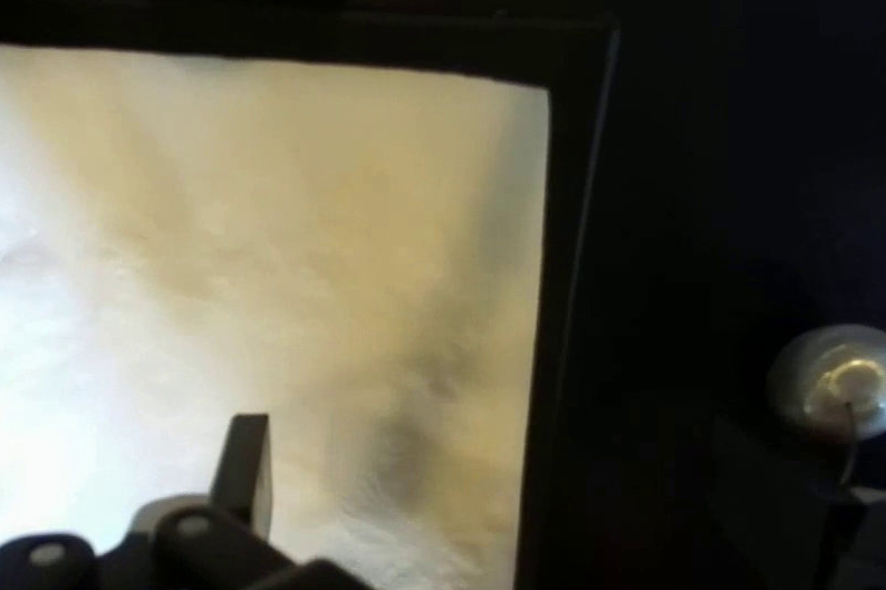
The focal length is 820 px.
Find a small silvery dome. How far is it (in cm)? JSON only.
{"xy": [844, 383], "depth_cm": 25.2}
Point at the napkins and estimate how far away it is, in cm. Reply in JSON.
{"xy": [123, 223], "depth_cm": 17.1}
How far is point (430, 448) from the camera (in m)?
0.178
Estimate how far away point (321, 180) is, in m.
0.170
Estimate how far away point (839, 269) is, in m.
0.267
